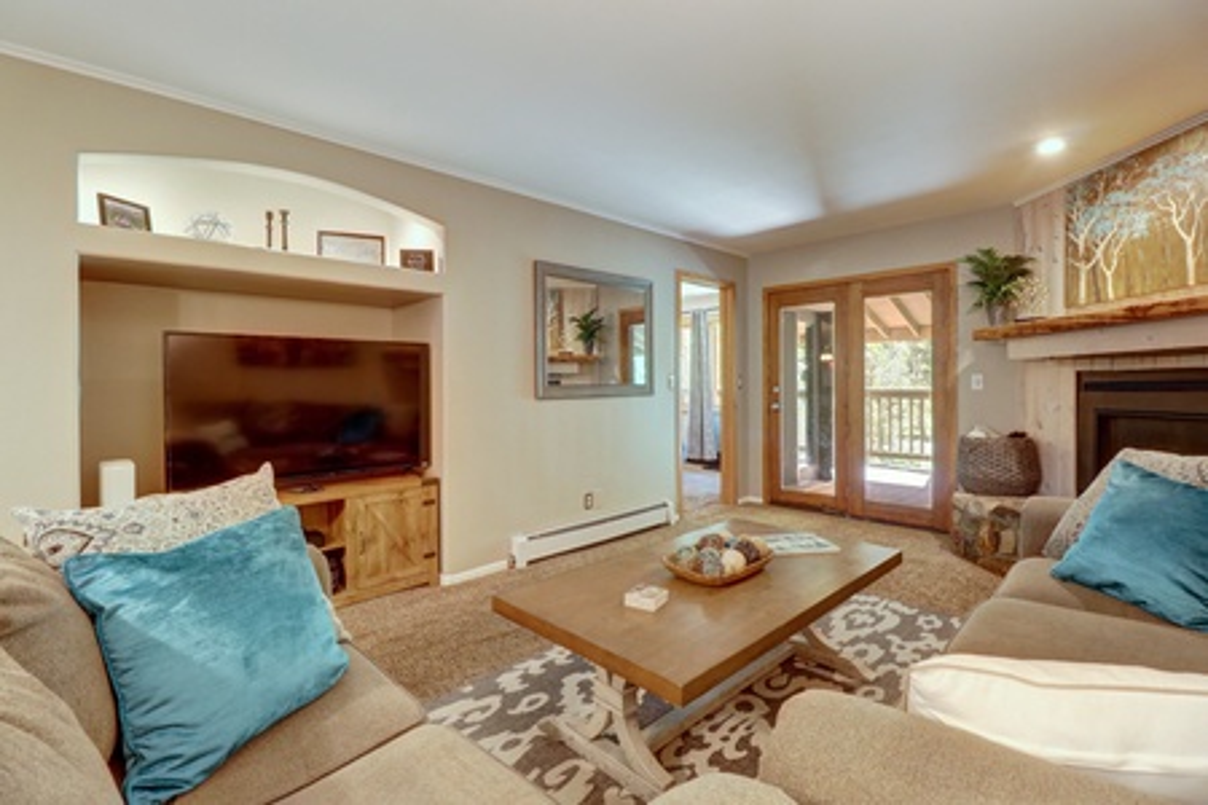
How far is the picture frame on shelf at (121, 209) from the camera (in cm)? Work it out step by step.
Edges: (97, 208), (150, 215)
Actual size ≈ 22.9 cm
Apparent size = √((150 - 97)² + (215 - 208)²) = 53 px
Focal length ≈ 560 px
Depth = focal length · actual size / apparent size = 560 · 22.9 / 53 = 242.0 cm
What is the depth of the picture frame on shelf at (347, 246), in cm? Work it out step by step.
Edges: (317, 244), (385, 251)
Actual size ≈ 39.7 cm
Apparent size = √((385 - 317)² + (251 - 244)²) = 68 px
Depth = focal length · actual size / apparent size = 560 · 39.7 / 68 = 326.9 cm
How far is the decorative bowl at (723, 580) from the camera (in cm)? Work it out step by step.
Edges: (662, 561), (770, 560)
Actual size ≈ 37.7 cm
Apparent size = √((770 - 662)² + (561 - 560)²) = 108 px
Depth = focal length · actual size / apparent size = 560 · 37.7 / 108 = 195.5 cm
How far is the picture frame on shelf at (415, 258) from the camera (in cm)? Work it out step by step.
Edges: (399, 260), (435, 260)
Actual size ≈ 21.2 cm
Apparent size = 435 - 399 = 36 px
Depth = focal length · actual size / apparent size = 560 · 21.2 / 36 = 329.8 cm
